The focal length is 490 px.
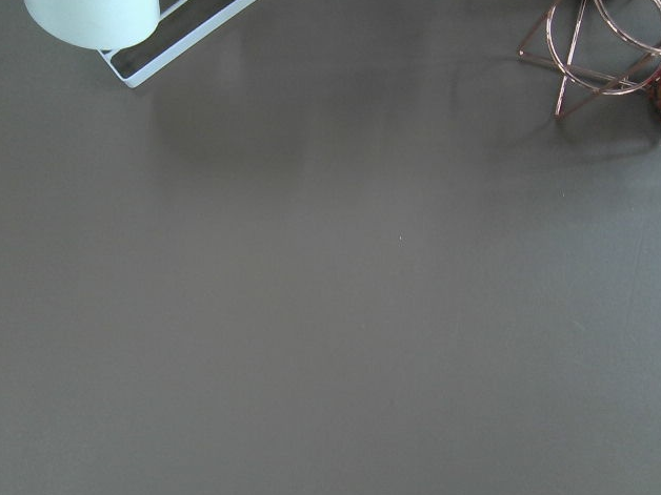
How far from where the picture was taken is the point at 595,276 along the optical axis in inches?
14.85

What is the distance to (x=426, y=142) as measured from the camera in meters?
0.38

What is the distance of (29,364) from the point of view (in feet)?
1.20

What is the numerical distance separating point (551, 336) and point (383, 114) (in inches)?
8.45

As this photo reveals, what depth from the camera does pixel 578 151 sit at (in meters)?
0.39

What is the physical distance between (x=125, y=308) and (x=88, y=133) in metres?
0.14

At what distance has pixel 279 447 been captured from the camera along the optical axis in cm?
36.4

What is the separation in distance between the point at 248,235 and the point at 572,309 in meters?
0.25

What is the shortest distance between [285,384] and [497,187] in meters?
0.22

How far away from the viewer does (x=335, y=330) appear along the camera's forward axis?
0.37 m

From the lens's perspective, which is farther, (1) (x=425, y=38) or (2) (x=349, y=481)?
(1) (x=425, y=38)

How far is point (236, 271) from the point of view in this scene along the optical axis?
373 mm

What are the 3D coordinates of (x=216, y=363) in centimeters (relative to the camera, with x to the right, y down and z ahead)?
(-8.6, 8.7, 36.8)

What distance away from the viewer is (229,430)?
364mm

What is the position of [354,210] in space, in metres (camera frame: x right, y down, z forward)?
(0.018, -0.028, 0.378)

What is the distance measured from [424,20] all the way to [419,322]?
0.24m

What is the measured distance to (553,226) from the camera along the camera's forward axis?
38.0 centimetres

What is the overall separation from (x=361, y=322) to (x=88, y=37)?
257mm

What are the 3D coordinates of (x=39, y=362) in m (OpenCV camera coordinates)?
(-0.218, 0.086, 0.366)
